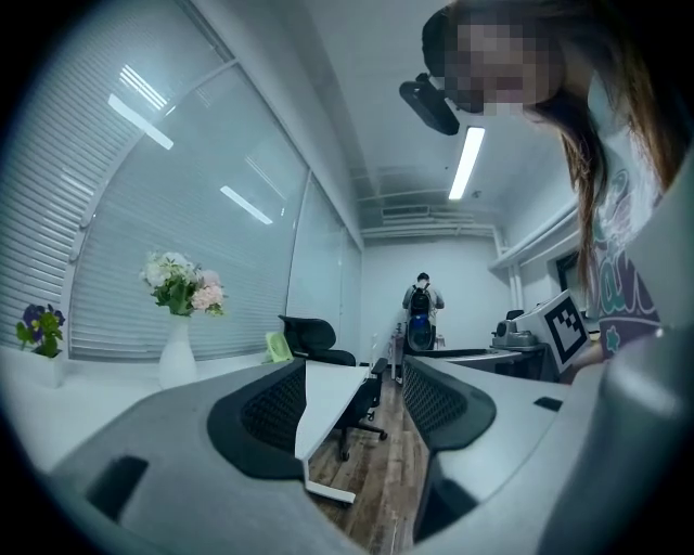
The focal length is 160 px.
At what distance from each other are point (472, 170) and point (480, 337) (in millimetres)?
2738

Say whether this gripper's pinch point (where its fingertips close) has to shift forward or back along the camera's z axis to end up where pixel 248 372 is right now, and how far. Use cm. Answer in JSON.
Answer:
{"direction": "back", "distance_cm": 4.6}

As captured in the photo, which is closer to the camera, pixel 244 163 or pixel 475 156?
pixel 244 163

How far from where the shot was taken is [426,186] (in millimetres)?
2613

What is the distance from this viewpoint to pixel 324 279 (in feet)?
5.641

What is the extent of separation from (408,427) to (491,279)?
301.1cm

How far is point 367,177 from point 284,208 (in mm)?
2108

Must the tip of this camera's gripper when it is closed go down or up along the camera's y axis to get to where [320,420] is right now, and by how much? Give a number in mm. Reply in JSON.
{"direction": "down", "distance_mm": 269}

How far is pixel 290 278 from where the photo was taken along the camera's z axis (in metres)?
1.152

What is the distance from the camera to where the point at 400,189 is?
9.074 ft

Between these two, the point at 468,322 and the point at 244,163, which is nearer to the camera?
the point at 244,163

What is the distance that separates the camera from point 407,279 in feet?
10.191

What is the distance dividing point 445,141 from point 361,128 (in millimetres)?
1198

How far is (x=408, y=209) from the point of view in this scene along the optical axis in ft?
9.262

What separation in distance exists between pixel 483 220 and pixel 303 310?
141.43 inches

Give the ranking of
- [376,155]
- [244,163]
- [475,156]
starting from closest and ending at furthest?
[244,163], [475,156], [376,155]

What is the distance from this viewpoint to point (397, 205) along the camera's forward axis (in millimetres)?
3047

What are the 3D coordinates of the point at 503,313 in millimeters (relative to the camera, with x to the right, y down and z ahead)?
(2882, 656, 2432)

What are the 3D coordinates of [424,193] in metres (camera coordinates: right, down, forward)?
(1.322, -1.579, 2.662)

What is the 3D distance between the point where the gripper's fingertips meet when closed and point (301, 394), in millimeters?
48

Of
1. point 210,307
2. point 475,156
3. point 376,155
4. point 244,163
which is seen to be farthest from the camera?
point 376,155

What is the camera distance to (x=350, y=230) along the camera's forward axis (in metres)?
2.600

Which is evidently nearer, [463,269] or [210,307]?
[210,307]

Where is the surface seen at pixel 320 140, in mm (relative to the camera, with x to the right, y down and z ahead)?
(-362, -1586, 1518)

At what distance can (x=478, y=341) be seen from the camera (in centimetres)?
245.0

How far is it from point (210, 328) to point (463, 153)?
266.9cm

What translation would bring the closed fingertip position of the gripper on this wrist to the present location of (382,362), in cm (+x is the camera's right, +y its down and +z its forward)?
(23.0, 61.0, 110.2)
